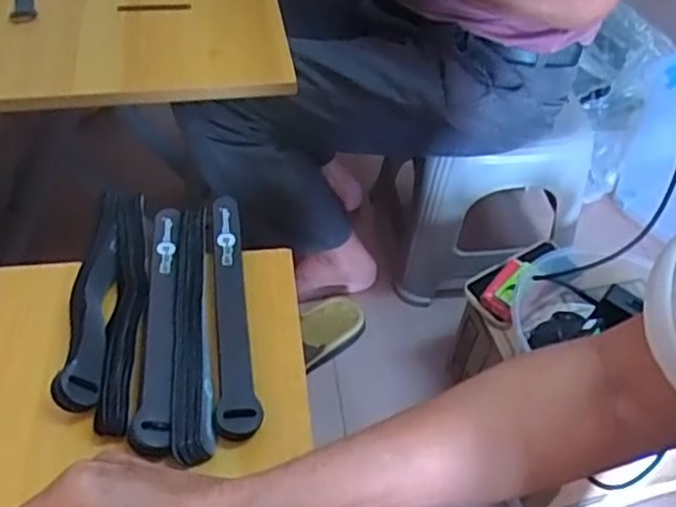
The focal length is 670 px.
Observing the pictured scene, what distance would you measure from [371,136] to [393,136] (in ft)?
0.091

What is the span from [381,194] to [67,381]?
3.001ft

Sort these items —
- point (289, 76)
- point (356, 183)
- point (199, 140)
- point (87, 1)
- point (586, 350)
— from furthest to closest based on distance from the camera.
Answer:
point (356, 183), point (199, 140), point (87, 1), point (289, 76), point (586, 350)

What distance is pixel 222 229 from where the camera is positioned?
0.502 metres

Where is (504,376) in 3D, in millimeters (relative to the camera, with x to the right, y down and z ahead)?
(86, 64, 347)

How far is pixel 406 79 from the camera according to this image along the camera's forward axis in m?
0.796

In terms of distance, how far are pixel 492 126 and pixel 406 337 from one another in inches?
14.79

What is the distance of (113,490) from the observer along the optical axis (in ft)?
1.020

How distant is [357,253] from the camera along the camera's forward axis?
1.075m

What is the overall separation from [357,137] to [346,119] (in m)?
0.044

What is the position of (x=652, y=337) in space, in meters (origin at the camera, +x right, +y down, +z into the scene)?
(0.142, 0.038, 0.301)

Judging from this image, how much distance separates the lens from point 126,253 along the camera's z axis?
0.483m

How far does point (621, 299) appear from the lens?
32.28 inches

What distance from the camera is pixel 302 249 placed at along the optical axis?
1.008 metres

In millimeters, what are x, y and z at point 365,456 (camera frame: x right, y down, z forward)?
(13, 98, 325)

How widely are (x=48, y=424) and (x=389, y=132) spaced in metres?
0.559

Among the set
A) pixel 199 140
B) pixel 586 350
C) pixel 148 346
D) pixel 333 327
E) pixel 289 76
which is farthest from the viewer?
pixel 333 327

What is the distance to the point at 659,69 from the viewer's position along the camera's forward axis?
1.218m

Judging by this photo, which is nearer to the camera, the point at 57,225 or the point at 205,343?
the point at 205,343

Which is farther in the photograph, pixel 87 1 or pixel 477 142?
pixel 477 142

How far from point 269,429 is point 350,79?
0.496 metres

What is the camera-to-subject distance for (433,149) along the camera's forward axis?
0.897 meters
